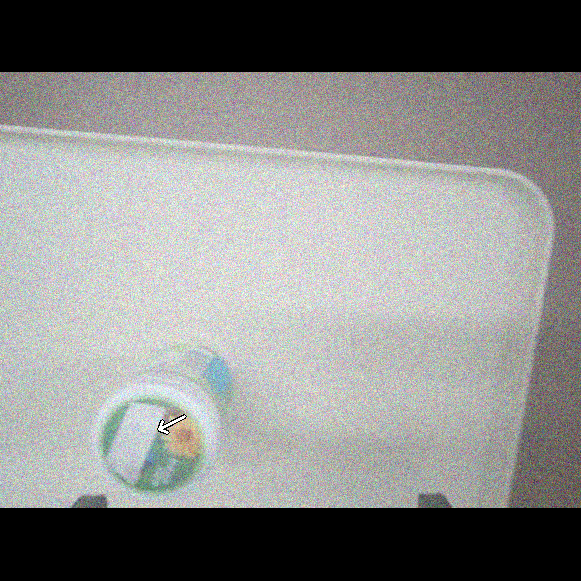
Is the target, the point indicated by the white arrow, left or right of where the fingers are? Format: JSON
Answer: {"answer": "left"}
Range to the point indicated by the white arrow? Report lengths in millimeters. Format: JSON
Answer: {"answer_mm": 224}
